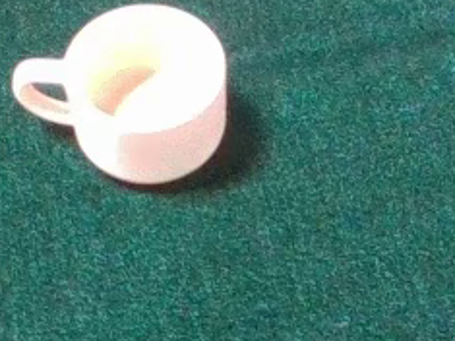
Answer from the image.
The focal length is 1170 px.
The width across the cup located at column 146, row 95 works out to 0.06 m.
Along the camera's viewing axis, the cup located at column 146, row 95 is 0.44 m out.
